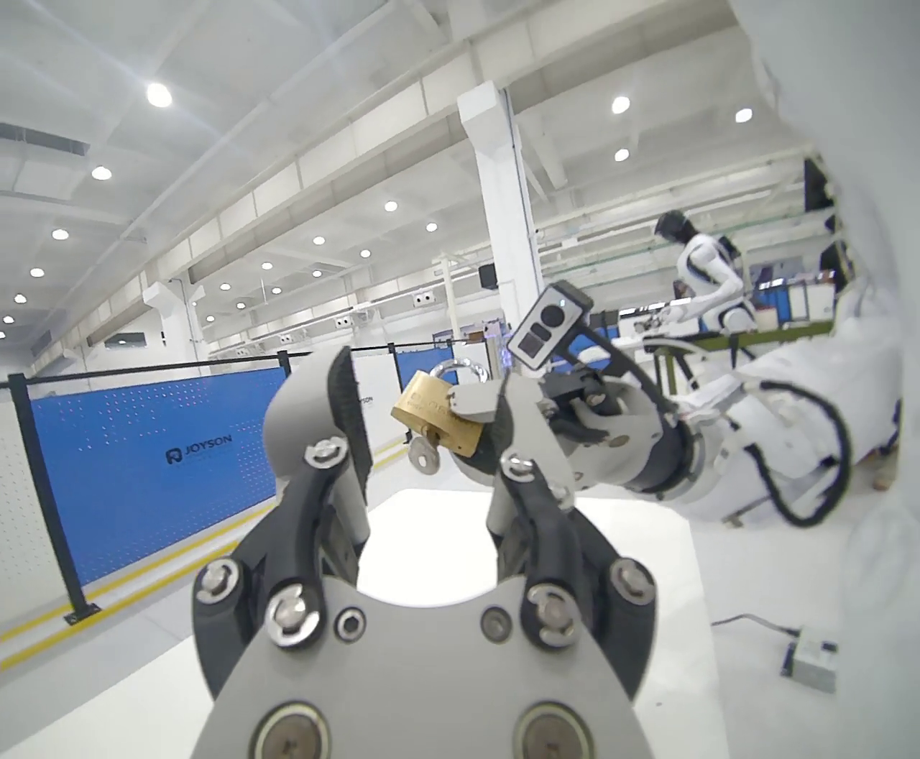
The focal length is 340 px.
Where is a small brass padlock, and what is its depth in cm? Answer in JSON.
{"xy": [435, 424], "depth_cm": 17.2}
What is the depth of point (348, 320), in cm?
881.2
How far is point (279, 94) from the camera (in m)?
6.716
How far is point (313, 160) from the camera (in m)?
7.507
